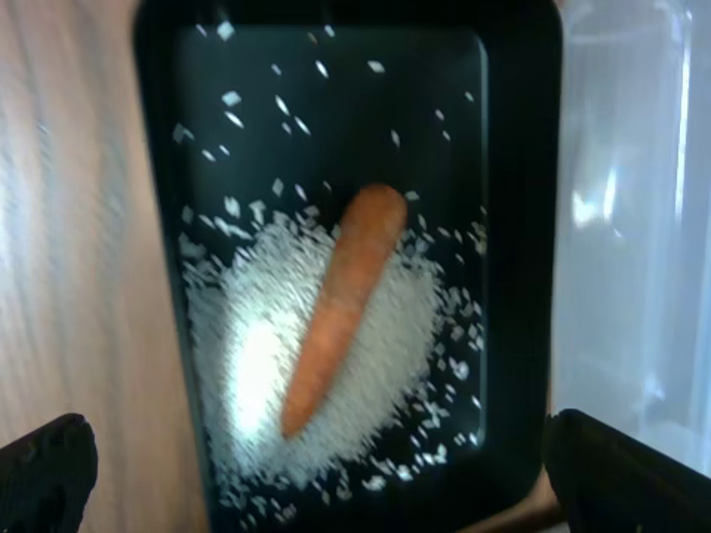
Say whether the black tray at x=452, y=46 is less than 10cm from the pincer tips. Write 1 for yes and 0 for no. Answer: 0
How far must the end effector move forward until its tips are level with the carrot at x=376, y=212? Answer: 13.2cm
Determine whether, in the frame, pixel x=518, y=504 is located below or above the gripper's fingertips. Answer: below
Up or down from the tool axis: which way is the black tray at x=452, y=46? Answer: up
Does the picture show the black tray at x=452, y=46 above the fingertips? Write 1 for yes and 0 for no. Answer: 1
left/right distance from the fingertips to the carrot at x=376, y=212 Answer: right by 2.8cm
